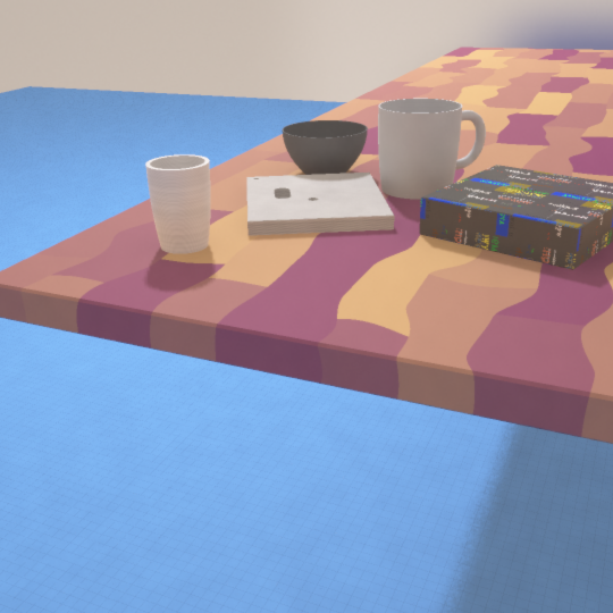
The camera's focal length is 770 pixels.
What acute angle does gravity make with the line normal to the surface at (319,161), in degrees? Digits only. 62
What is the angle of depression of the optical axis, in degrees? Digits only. 25
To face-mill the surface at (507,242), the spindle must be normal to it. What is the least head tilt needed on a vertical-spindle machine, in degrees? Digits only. 90
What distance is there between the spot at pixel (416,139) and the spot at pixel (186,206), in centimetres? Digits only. 25
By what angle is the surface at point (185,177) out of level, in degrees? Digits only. 89
